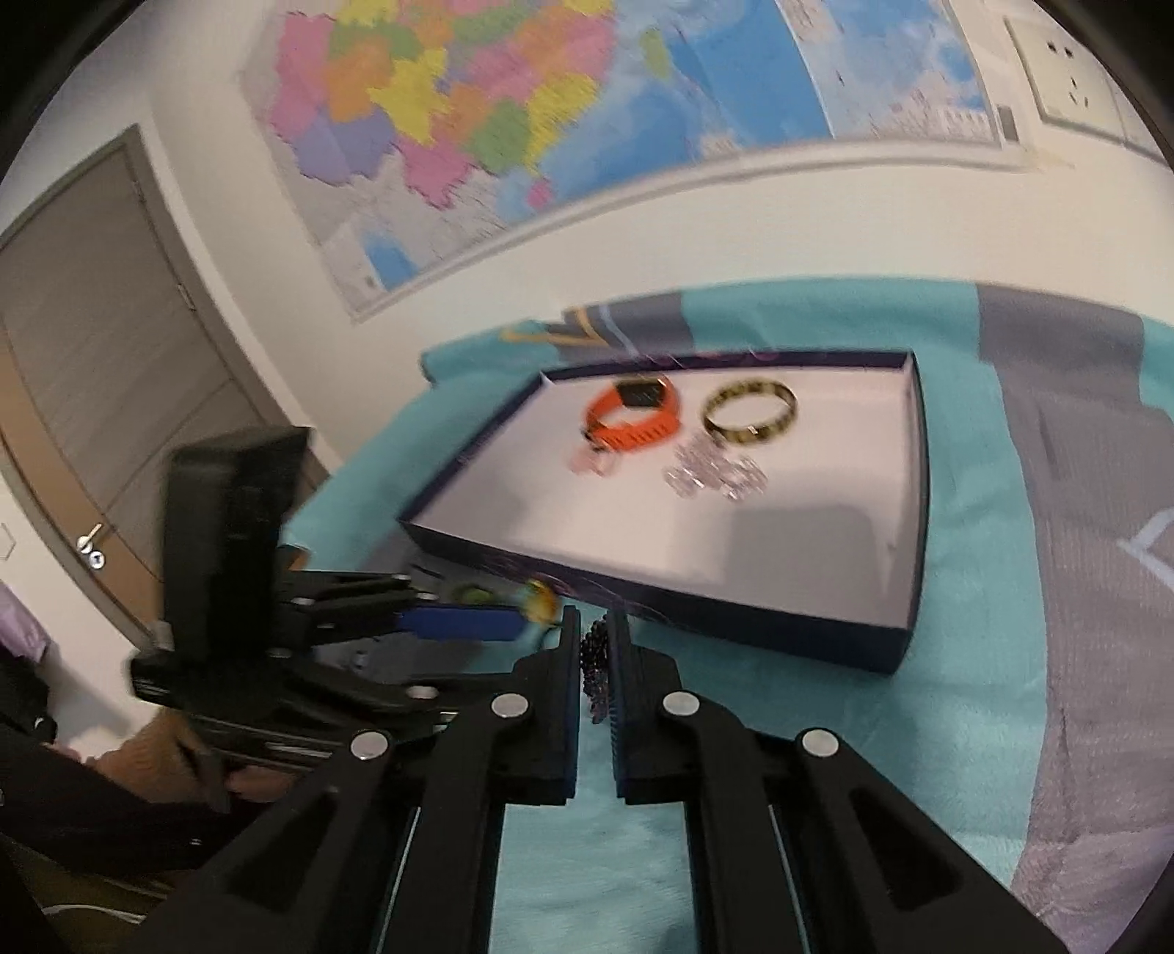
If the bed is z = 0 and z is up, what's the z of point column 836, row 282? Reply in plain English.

Measured up from the bed, point column 836, row 282 is at 3.9 cm.

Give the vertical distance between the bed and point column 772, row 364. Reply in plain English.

Relative to the bed, the height of point column 772, row 364 is 1.9 cm.

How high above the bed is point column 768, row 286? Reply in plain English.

Relative to the bed, the height of point column 768, row 286 is 3.8 cm.

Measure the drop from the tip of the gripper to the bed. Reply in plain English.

To bring its tips level with the bed, the hand must descend 5.6 cm.

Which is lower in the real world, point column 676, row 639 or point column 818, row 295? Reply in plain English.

The one that's lower is point column 676, row 639.

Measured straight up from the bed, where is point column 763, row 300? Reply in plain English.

Point column 763, row 300 is 3.0 cm above the bed.

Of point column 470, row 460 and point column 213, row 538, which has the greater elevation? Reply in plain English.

The one that's higher is point column 213, row 538.

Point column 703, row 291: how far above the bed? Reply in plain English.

Point column 703, row 291 is 4.0 cm above the bed.

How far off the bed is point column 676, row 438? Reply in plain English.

Point column 676, row 438 is 0.0 cm above the bed.

